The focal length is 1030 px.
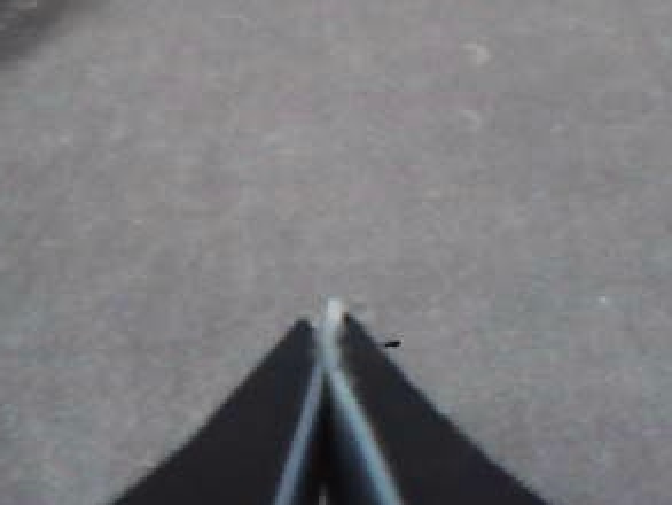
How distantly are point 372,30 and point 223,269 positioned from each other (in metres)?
0.165

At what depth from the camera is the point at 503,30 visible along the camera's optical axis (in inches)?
17.38

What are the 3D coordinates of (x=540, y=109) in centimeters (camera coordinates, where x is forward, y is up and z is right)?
(39.2, 5.5, 7.8)

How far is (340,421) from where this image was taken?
0.109 metres

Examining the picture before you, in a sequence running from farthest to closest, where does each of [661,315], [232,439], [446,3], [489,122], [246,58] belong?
[446,3] > [246,58] > [489,122] > [661,315] > [232,439]

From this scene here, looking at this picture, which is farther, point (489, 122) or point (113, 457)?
point (489, 122)

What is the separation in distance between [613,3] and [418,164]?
163 millimetres

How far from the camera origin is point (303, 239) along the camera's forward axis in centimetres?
32.9

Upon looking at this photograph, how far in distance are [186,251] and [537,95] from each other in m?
0.160

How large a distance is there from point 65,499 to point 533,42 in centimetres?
27.5

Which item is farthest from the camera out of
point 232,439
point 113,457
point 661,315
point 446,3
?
point 446,3

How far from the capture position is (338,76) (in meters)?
0.406

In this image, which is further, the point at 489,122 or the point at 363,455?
the point at 489,122

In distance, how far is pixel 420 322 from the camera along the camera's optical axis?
0.992ft

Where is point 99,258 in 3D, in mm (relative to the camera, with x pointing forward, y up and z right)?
(320, -2, -73)

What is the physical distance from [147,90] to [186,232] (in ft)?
0.291

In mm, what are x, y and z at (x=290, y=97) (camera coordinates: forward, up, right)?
(395, 60, -18)

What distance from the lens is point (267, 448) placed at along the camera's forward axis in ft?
0.313

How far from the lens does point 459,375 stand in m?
0.288

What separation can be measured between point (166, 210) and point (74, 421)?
8.9cm

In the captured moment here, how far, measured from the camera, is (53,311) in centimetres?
30.2

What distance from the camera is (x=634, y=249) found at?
13.01 inches

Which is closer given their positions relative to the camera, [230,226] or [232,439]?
[232,439]
